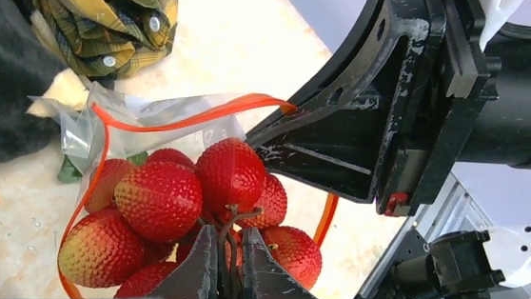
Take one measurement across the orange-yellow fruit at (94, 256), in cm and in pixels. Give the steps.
Real size ≈ 3.4 cm
Edge pixels: (69, 278), (130, 227)
Apparent size = √((130 − 69)² + (278 − 227)²) = 80 px
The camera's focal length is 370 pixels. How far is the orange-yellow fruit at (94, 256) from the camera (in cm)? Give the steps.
Depth = focal length × real size / apparent size = 370 × 3.4 / 80 = 15.7 cm
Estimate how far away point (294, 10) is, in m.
0.706
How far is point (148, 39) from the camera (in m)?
0.329
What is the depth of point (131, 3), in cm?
30.9
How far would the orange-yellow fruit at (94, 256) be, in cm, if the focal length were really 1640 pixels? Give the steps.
Depth = focal length × real size / apparent size = 1640 × 3.4 / 80 = 69.7 cm
